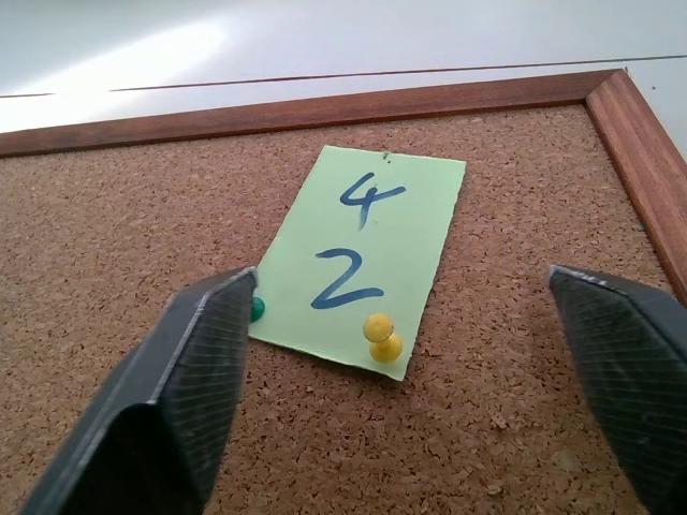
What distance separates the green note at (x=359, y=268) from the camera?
about 12.6 cm
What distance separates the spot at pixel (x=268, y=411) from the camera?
about 10.4 cm
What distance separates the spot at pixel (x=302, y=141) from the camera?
about 16.8 cm
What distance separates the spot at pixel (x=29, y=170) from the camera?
about 18.3 cm
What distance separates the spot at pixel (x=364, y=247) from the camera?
about 13.0 cm
